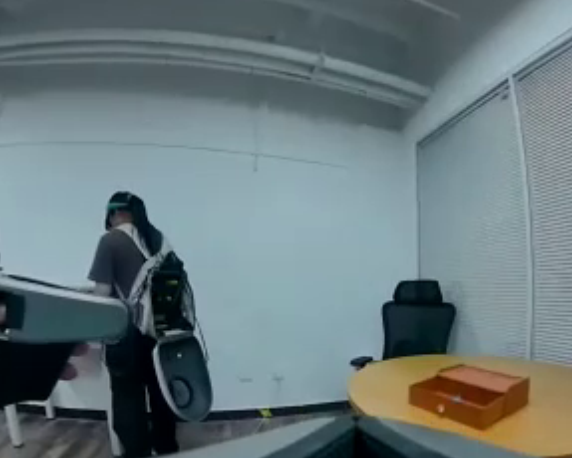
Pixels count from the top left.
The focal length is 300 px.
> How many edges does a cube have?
Twelve edges
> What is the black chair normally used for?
It is used for sitting on, usually at a desk or table.
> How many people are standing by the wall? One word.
One
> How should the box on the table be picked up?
Close its lid first, then grip it gently by opposite sides and keep it level.
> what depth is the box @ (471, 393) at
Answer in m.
~0.6 m.
